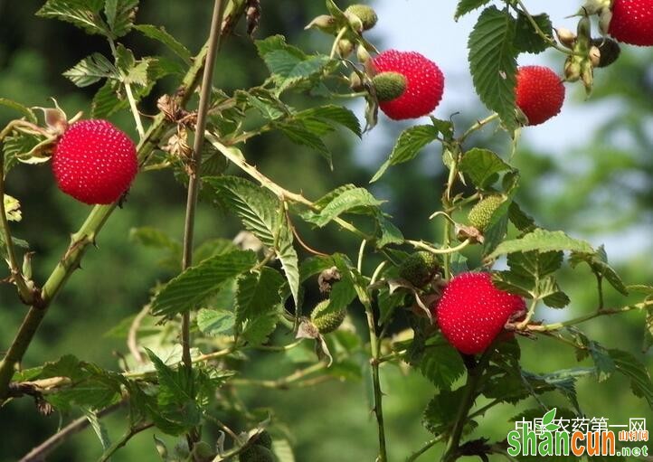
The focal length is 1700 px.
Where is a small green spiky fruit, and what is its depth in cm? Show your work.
Pixel: (420, 268)
Opposite edges: (399, 275), (438, 260)
Size in pixels = √((438 − 399)² + (275 − 260)²) = 42 px
True size ≈ 1.1 cm
Distance from the camera = focal length × true size / size in pixels = 1700 × 1.1 / 42 = 44.5 cm
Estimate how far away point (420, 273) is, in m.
0.465
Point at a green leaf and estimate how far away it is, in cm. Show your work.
Pixel: (261, 221)
Opposite edges: (228, 176), (298, 299)
Size in pixels = √((298 − 228)² + (299 − 176)²) = 142 px
True size ≈ 3.8 cm
Distance from the camera = focal length × true size / size in pixels = 1700 × 3.8 / 142 = 45.5 cm
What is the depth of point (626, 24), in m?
0.468
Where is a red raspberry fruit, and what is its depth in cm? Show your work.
Pixel: (474, 311)
Opposite edges: (443, 334), (503, 291)
Size in pixels = √((503 − 443)² + (334 − 291)²) = 74 px
True size ≈ 2.0 cm
Distance from the camera = focal length × true size / size in pixels = 1700 × 2.0 / 74 = 45.9 cm
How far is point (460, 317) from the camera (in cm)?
45.0
